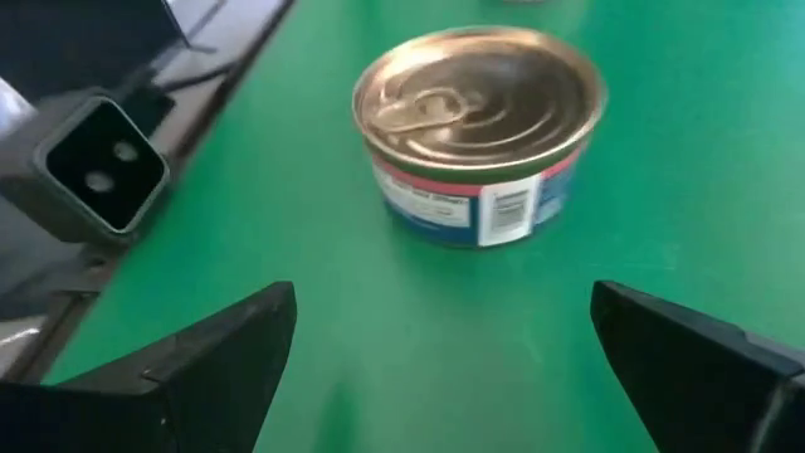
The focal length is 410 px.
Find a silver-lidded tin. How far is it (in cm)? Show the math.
Location: (479, 98)
Edges: (375, 173), (603, 87)
Apparent span = √((603 - 375)² + (173 - 87)²) = 244 px
Actual span ≈ 8.1 cm
Distance = focal length · actual span / apparent span = 410 · 8.1 / 244 = 13.6 cm
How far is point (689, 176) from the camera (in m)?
0.163
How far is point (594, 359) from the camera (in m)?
0.122
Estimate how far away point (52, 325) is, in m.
0.156
